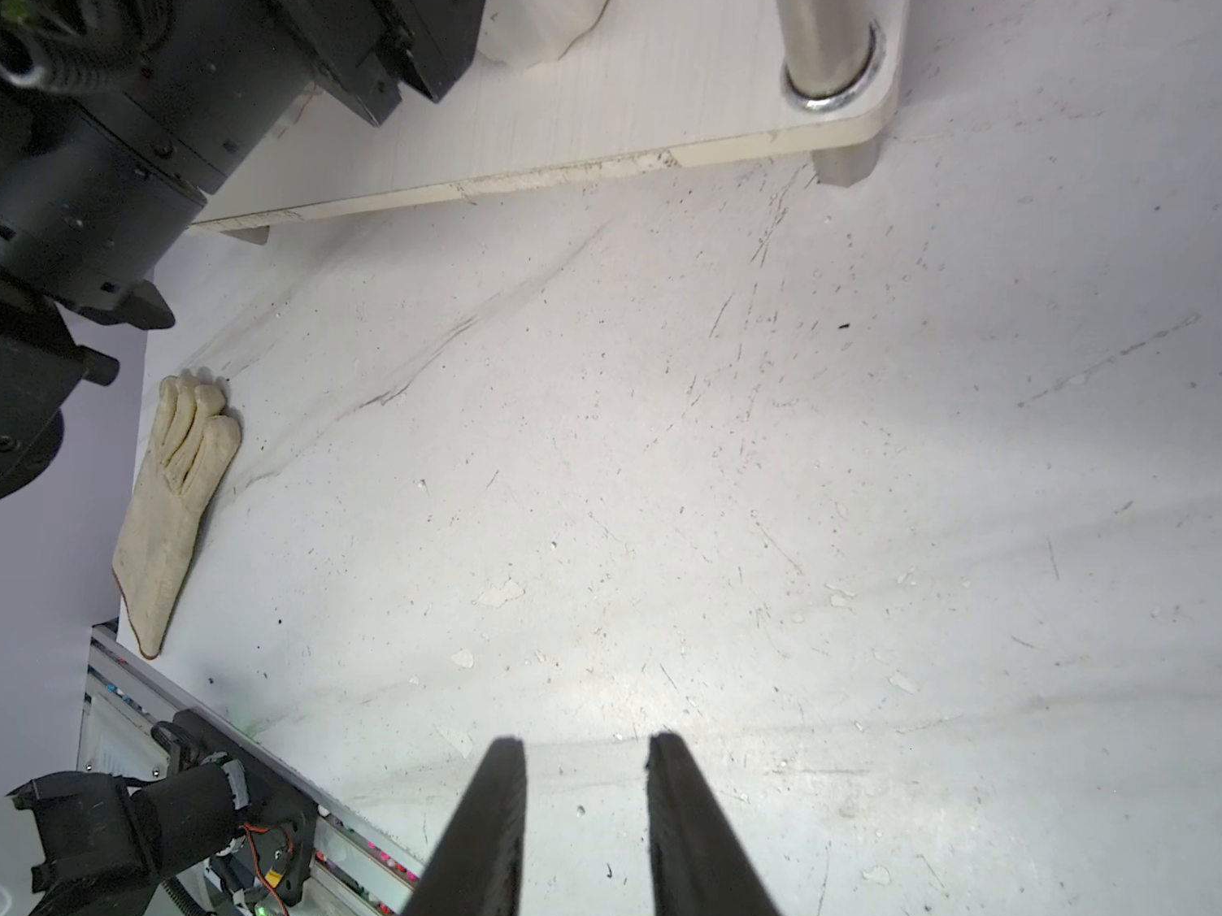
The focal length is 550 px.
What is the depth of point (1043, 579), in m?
0.20
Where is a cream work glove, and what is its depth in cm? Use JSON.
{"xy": [196, 439], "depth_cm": 48.3}
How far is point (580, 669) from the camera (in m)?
0.29
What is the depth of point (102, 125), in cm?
14.0
